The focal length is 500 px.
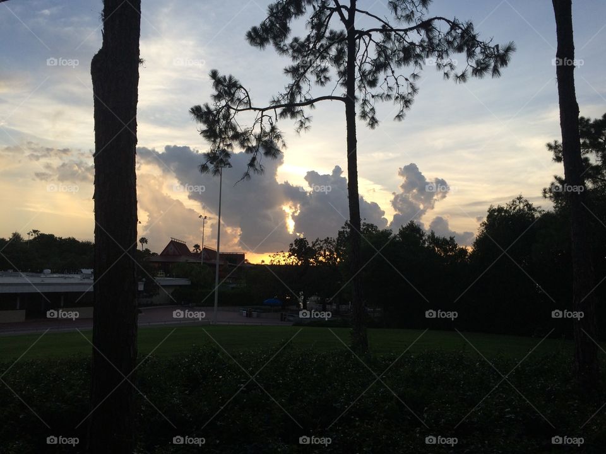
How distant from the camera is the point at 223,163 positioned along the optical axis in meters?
11.5

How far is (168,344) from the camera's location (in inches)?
685

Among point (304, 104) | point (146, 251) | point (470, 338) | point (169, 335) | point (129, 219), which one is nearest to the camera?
point (129, 219)

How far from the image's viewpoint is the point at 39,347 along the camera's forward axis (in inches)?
683

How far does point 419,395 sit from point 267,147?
24.1 ft

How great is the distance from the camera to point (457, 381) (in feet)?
24.5

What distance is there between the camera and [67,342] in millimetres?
19359

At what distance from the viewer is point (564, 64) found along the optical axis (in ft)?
28.3

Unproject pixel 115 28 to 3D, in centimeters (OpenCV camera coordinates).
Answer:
(-186, -198, 496)

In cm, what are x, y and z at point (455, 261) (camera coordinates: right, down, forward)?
(1195, 270, 3922)

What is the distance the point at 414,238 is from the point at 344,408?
36.1 meters

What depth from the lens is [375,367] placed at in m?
8.30

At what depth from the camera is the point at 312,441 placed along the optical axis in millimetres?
5305

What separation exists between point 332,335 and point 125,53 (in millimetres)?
19258

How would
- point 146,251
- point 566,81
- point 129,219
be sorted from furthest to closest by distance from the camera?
point 146,251
point 566,81
point 129,219

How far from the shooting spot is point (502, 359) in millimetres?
9156

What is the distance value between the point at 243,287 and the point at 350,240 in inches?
2027

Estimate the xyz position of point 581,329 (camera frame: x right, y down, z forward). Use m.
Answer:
(4.51, 1.66, 8.10)

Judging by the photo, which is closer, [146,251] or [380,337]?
[380,337]

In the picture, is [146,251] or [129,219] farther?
[146,251]

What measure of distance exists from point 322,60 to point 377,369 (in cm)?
808

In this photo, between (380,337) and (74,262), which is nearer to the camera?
(380,337)

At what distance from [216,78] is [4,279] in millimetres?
33691
